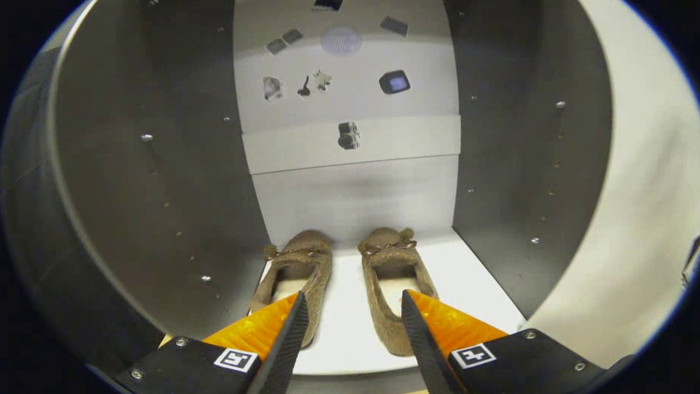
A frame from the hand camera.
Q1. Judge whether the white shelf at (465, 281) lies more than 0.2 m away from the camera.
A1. yes

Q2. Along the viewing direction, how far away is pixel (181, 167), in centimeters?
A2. Approximately 18.8 cm.

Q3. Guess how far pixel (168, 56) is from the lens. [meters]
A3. Around 0.140 m.

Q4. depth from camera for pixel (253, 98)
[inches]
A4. Approximately 12.4 in.

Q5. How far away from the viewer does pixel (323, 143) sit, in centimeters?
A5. Somewhere near 34.9 cm.

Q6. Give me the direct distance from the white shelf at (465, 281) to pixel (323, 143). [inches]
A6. Estimated: 11.9 in.

